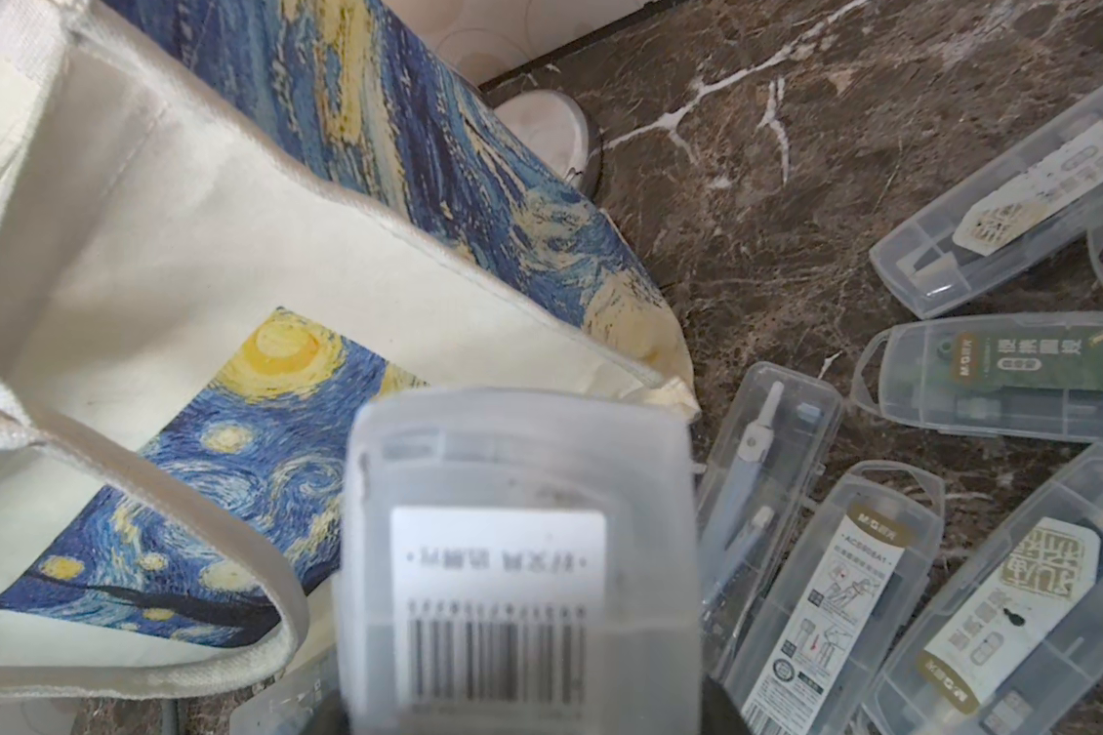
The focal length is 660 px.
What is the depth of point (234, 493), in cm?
29.2
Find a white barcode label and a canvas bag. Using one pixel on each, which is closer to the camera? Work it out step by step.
White barcode label: pixel (502, 574), depth ~ 7.3 cm
Canvas bag: pixel (209, 220), depth ~ 18.0 cm
Depths: 7.3 < 18.0
Closer to the camera: white barcode label
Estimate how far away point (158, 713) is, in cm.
55.4
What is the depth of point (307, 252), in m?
0.20
